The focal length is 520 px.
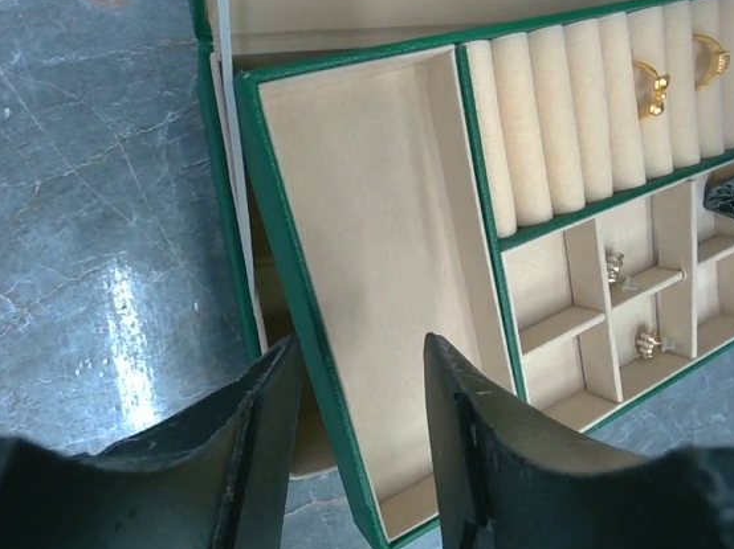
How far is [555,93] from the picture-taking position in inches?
7.15

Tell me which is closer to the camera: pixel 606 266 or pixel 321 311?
pixel 321 311

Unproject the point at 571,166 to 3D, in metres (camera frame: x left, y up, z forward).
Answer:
(-0.074, 0.039, 0.188)

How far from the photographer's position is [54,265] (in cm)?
22.7

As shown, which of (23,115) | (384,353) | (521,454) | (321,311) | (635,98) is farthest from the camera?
(23,115)

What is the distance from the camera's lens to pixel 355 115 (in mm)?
159

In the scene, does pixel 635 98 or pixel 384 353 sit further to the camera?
pixel 635 98

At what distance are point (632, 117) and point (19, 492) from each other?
0.217m

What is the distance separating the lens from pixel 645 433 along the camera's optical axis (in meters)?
0.342

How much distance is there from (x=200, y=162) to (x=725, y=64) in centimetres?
22.7

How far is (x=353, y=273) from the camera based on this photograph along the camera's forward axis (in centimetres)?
16.6

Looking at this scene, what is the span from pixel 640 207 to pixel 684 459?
21.2cm

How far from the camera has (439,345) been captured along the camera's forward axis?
132mm

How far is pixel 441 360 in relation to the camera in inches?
4.73

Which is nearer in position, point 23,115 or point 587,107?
point 587,107

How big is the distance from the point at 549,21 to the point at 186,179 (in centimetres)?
16.5

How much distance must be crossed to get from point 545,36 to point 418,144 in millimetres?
58

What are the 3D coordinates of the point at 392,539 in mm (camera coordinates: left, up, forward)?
(-9, -88, 170)

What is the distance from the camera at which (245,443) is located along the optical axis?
0.079 metres

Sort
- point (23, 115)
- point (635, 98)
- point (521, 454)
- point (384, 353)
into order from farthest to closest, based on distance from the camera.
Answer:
1. point (23, 115)
2. point (635, 98)
3. point (384, 353)
4. point (521, 454)

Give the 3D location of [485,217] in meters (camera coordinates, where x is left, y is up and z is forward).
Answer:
(-0.039, 0.019, 0.172)

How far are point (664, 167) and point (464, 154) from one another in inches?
3.79

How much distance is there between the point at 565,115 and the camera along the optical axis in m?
0.184
